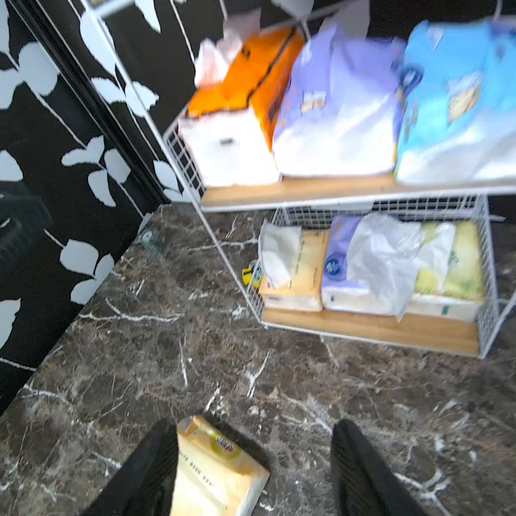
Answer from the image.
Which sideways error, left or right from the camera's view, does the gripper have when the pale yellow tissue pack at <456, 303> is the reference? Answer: Left.
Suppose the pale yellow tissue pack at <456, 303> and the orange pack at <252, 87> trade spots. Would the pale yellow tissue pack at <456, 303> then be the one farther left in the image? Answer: Yes.
